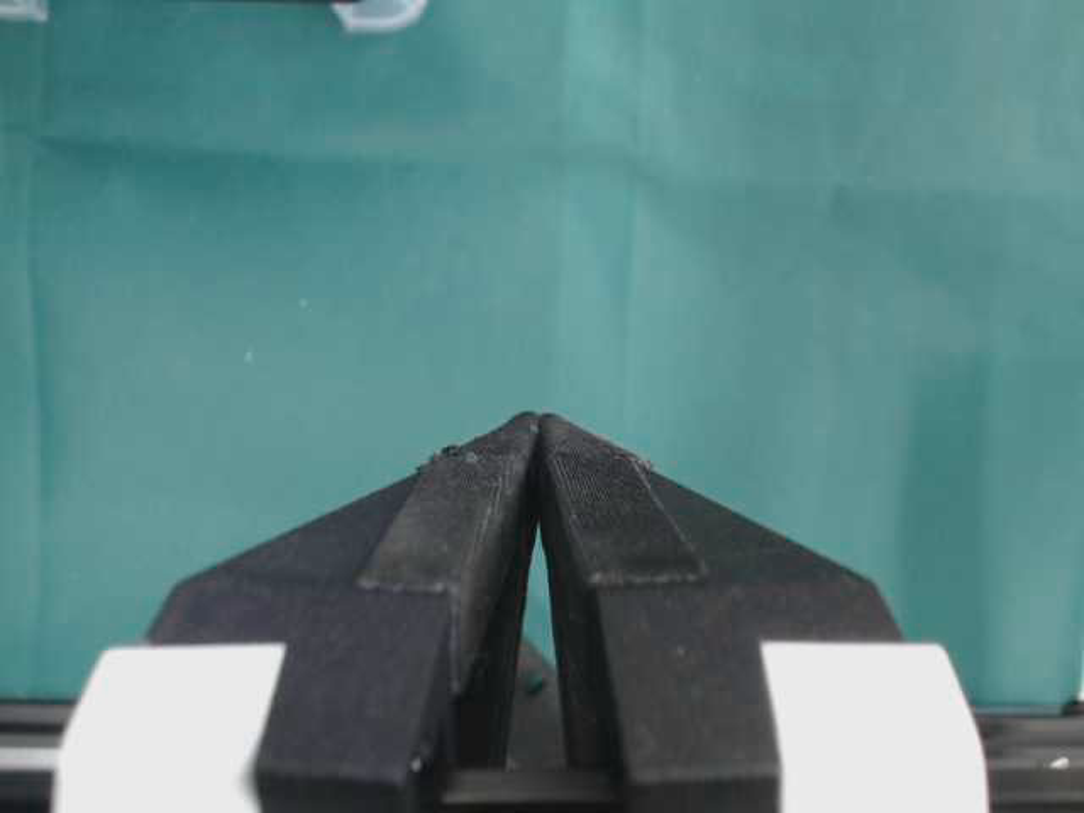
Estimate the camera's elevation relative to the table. roughly 457 millimeters
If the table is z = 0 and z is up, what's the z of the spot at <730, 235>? roughly 0 millimeters
